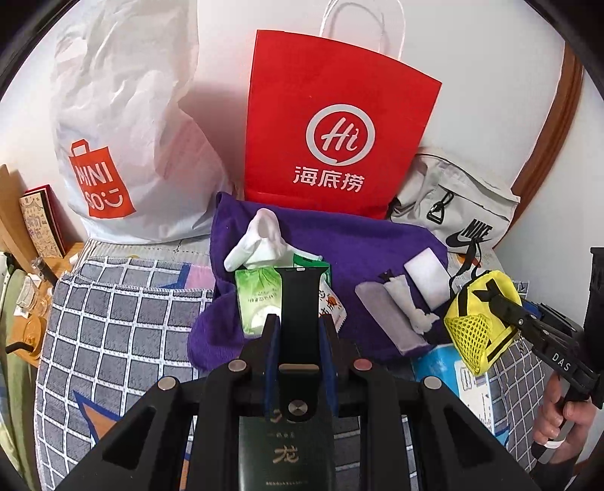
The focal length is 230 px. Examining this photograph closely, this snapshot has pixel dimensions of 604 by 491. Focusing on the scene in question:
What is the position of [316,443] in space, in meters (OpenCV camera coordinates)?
(0.014, 0.135, 0.134)

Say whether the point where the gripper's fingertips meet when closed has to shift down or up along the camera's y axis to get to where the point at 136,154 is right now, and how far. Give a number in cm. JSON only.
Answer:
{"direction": "up", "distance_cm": 13.2}

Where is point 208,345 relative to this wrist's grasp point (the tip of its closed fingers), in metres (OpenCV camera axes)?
(-0.081, 0.040, 0.059)

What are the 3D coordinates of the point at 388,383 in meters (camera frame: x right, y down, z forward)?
(0.031, 0.041, 0.067)

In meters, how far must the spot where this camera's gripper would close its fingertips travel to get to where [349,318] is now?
0.155

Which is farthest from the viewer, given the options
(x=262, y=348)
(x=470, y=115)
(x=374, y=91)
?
(x=470, y=115)

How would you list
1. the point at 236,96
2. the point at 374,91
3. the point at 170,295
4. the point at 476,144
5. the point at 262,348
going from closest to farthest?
1. the point at 262,348
2. the point at 374,91
3. the point at 170,295
4. the point at 236,96
5. the point at 476,144

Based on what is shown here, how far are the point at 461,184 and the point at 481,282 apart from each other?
0.230m

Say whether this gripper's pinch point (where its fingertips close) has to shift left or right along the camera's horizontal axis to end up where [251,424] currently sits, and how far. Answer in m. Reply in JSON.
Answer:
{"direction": "left", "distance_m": 0.034}

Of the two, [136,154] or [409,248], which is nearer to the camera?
[136,154]

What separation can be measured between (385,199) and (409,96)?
0.163 m

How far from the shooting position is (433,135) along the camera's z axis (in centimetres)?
35.2

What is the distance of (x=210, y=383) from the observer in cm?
6.6

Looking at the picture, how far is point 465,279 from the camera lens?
0.365 m

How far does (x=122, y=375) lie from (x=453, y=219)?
0.531m

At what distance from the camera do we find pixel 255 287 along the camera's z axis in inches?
9.38

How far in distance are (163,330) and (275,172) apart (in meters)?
0.238

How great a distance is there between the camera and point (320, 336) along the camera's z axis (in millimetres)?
111

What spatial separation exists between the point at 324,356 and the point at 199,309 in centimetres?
19.1

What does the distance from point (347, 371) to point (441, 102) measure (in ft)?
1.552

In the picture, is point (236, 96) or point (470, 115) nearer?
point (236, 96)

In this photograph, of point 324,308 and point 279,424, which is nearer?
point 279,424

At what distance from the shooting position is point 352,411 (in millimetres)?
66

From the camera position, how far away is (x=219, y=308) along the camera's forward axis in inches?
8.51

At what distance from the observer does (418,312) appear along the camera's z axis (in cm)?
26.4

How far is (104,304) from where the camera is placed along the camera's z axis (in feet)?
0.692

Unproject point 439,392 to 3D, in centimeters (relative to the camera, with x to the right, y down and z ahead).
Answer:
(4.7, 4.3, 5.8)
